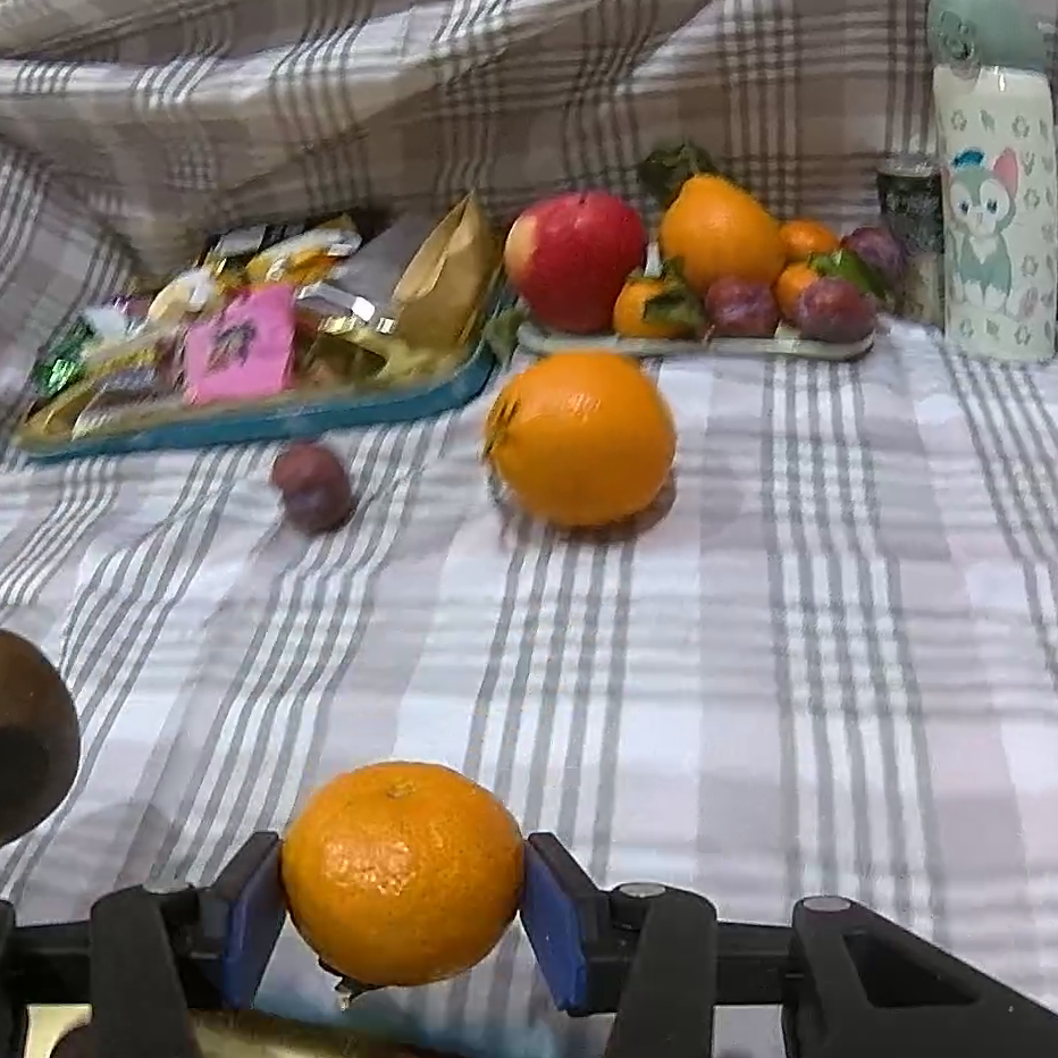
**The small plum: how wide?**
3.2 cm

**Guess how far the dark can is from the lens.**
35.0 cm

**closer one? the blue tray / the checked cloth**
The checked cloth

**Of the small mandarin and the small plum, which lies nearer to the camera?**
The small mandarin

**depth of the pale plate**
38.2 cm

